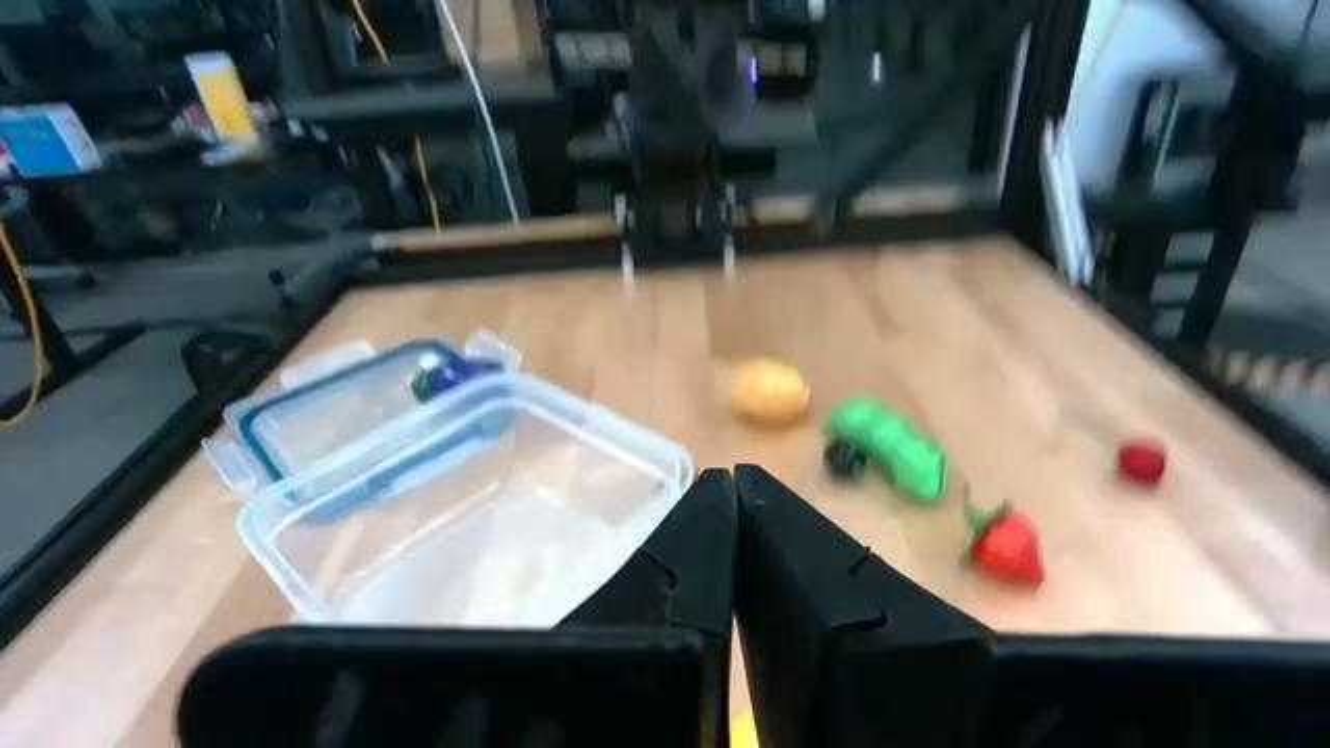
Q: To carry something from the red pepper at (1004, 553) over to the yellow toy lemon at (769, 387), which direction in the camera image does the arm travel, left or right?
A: left
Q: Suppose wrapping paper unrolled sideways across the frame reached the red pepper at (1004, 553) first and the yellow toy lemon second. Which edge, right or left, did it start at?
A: right
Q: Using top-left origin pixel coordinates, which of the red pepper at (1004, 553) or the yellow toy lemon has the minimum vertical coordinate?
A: the yellow toy lemon
